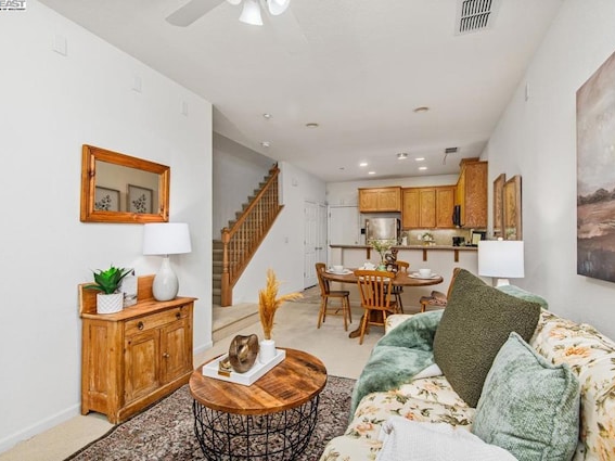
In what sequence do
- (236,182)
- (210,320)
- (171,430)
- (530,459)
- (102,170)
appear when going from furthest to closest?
(236,182) → (210,320) → (102,170) → (171,430) → (530,459)

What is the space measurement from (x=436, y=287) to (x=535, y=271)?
3.01 m

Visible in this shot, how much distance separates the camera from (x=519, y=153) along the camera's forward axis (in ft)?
9.69

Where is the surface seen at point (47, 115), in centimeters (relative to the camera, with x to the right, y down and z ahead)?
(-167, -74, 209)

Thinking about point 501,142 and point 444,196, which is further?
point 444,196

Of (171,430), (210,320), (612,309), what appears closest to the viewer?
(612,309)

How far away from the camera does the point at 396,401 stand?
4.90ft

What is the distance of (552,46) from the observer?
2142 millimetres

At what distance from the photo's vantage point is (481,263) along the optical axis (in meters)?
2.38

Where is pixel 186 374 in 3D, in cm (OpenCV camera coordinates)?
(-101, 119, 270)

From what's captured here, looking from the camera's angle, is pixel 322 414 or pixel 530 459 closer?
pixel 530 459

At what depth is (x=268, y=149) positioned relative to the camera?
5450mm

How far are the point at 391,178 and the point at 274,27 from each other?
6.70 meters

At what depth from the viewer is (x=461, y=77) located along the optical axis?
9.61ft

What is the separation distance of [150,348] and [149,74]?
2.26 metres

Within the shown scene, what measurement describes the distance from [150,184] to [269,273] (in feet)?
5.37

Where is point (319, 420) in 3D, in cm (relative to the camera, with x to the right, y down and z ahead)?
(8, 123, 213)

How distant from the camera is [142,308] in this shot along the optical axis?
239cm

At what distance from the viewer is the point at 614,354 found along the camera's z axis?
3.15 feet

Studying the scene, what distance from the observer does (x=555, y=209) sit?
2.06 m

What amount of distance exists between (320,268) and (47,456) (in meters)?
3.19

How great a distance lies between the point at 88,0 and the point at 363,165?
5.29m

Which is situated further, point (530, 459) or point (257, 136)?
point (257, 136)
